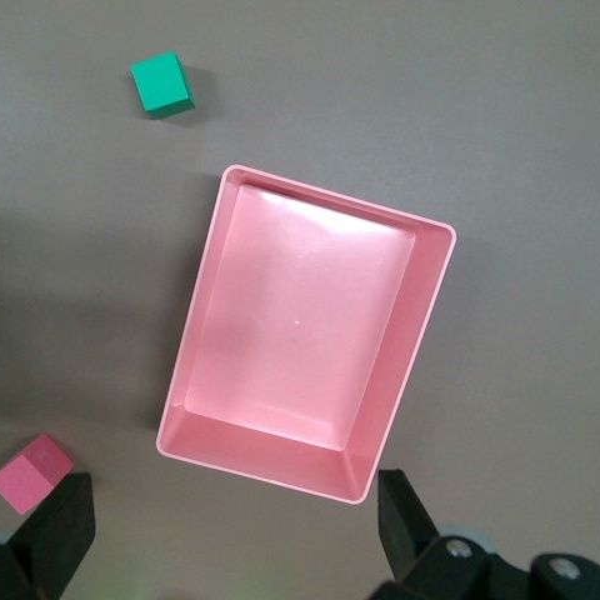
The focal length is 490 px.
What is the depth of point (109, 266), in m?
0.591
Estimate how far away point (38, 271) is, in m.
0.594
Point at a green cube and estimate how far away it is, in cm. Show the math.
Location: (163, 85)
Edges: (139, 94), (185, 78)
Size in pixels = √((185 - 139)² + (94 - 78)²) = 49 px
Real size ≈ 5.1 cm
Depth = focal length · real size / size in pixels = 490 · 5.1 / 49 = 51.0 cm
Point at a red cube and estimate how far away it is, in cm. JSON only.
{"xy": [29, 473], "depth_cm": 58.5}
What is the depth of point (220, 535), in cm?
66.1
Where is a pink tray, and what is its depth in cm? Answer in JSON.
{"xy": [304, 328], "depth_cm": 60.0}
